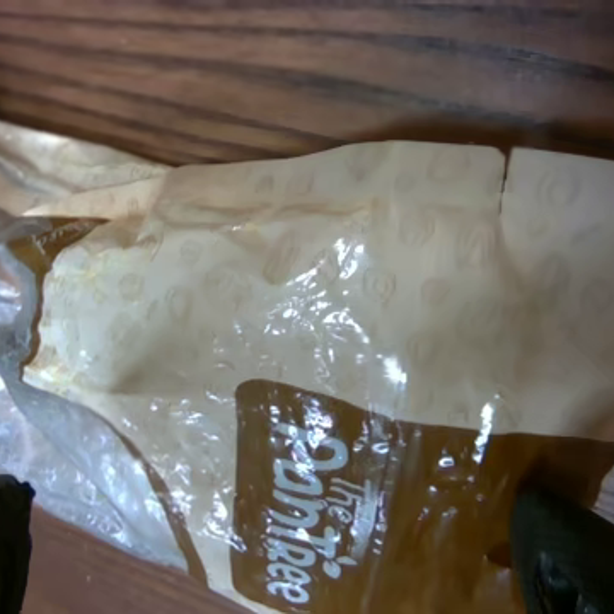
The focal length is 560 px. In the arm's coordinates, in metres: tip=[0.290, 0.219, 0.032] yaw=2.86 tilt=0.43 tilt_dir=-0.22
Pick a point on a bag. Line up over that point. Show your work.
Bag: pixel (306, 341)
Going straight down, the gripper lands at: (309, 465)
Offset right in the picture ≈ -0.003 m
Offset up in the picture ≈ 0.024 m
Picture right, in the arm's axes = (cos(yaw), sin(yaw)) = (cos(2.86), sin(2.86)) = (-0.961, 0.278)
Picture up, in the arm's axes = (-sin(yaw), cos(yaw)) = (-0.278, -0.961)
Move = offset right * picture right + offset up * picture up = -0.003 * (-0.961, 0.278) + 0.024 * (-0.278, -0.961) = (-0.004, -0.024) m
Goal = tip + move = (0.290, 0.219) + (-0.004, -0.024) = (0.286, 0.195) m
Length of the move = sqrt((-0.004)^2 + (-0.024)^2) = 0.024 m
Lined up to begin with (within 0.02 m)? 0.024 >= 0.02, so no
